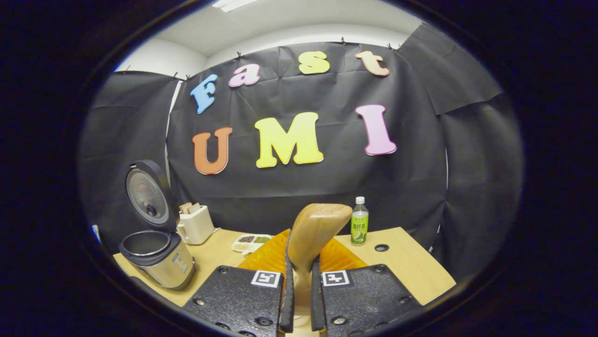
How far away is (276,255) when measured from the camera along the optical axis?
88 mm

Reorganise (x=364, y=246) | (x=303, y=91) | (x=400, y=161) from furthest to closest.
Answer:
(x=303, y=91) → (x=400, y=161) → (x=364, y=246)

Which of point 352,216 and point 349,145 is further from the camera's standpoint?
point 349,145

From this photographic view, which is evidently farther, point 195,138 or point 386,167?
point 195,138

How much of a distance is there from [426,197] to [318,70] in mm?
1063

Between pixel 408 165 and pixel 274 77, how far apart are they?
0.956 meters

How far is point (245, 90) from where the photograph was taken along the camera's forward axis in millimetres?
771

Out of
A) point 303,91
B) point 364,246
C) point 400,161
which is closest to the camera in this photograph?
point 364,246

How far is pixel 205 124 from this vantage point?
80.1 cm

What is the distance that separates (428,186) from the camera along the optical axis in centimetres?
63.0

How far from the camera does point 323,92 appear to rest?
72.6 centimetres

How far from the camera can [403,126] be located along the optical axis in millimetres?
653

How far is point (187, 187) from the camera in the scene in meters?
0.789

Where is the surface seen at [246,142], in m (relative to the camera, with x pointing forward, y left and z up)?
(0.778, 0.291, 0.179)

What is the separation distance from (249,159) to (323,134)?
41.1 centimetres

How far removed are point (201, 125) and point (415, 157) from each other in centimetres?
130.9

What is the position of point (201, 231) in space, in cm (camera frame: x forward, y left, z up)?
(51.8, 43.9, -30.3)

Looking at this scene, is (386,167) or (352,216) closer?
(352,216)

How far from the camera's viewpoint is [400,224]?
27.02 inches

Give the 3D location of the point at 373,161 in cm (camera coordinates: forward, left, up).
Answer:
(68.4, -36.1, 5.5)

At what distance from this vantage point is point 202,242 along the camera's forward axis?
500 millimetres

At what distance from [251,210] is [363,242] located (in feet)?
1.909

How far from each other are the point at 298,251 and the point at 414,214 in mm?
913
